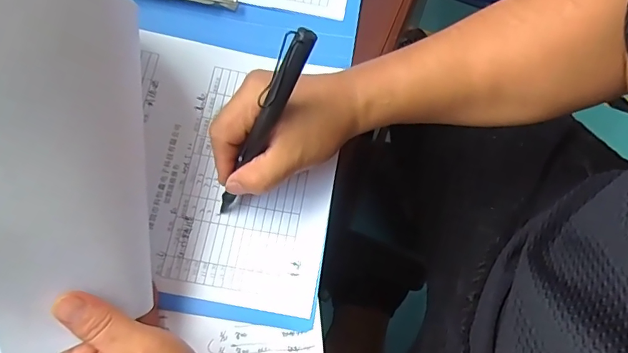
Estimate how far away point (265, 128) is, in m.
0.313
